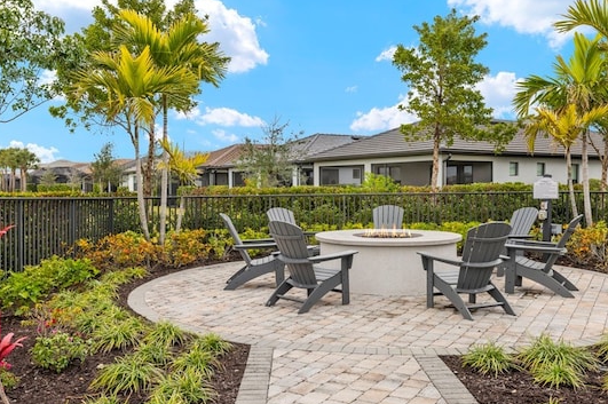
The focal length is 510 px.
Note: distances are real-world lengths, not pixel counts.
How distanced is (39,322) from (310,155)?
85.7 feet

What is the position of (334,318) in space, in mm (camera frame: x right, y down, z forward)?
(337, 1268, 5559)

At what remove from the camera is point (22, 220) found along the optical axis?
8.16 meters

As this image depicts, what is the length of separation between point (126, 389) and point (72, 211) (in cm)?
605

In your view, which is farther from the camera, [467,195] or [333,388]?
[467,195]

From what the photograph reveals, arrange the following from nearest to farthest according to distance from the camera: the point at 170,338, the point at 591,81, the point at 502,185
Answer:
the point at 170,338 → the point at 591,81 → the point at 502,185

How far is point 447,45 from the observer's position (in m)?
18.7

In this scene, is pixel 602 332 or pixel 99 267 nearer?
pixel 602 332

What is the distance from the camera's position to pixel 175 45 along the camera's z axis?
9.64 meters

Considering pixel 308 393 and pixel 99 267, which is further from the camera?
pixel 99 267

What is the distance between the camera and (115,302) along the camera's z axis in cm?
626

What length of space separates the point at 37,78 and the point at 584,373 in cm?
1976

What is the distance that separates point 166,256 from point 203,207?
2203 millimetres

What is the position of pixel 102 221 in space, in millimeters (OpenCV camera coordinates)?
(-3679, 356, 9456)

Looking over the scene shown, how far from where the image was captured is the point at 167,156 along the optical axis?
31.8 feet

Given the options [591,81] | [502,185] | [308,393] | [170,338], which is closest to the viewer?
[308,393]

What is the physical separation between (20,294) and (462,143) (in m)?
21.2

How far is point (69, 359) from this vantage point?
4029 millimetres

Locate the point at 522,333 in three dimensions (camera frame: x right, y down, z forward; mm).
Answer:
(2118, 1275, 4915)

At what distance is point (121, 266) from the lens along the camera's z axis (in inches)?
341

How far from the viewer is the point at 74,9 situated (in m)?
18.5

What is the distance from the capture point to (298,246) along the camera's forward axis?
585 cm

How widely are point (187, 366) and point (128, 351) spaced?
79 centimetres
